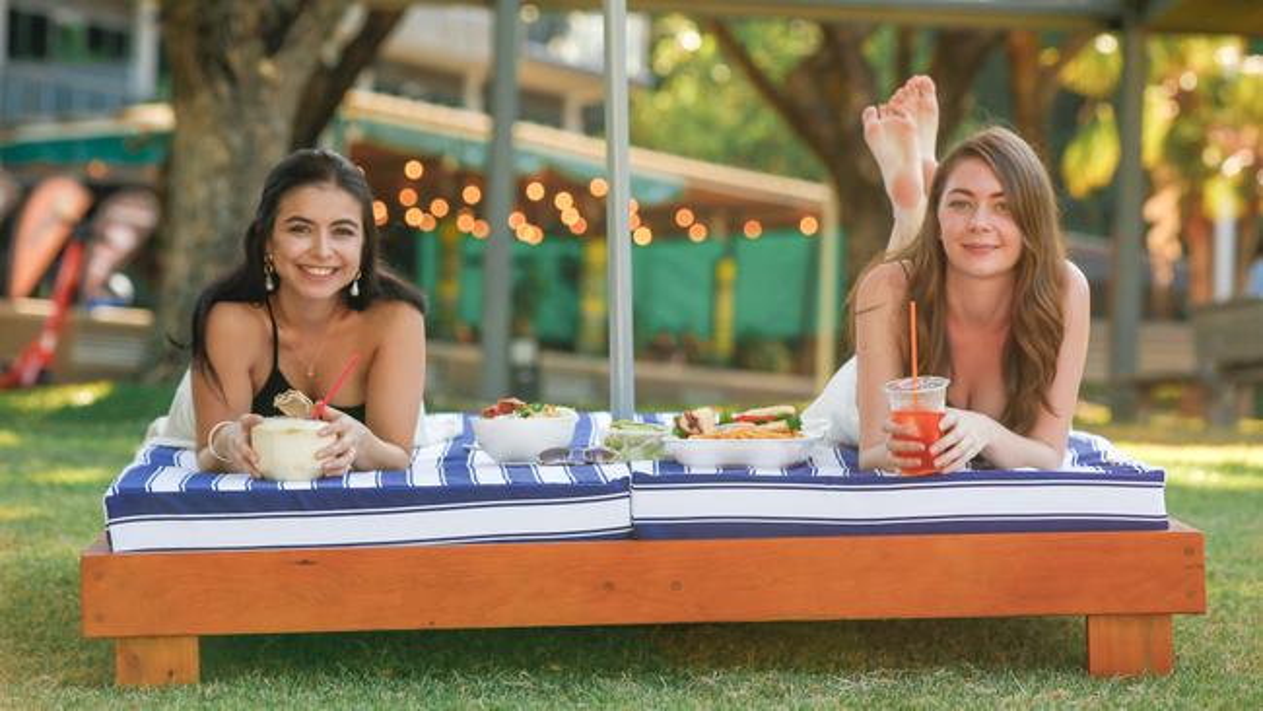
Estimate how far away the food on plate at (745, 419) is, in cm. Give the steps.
Opposite edges: (673, 424), (802, 421)
Actual span: about 28.9 cm
Span in the image = sqrt((802 - 673)^2 + (424 - 421)^2) = 129 px
Focal length: about 1630 px
Depth = focal length * actual span / span in the image = 1630 * 28.9 / 129 = 365.2 cm
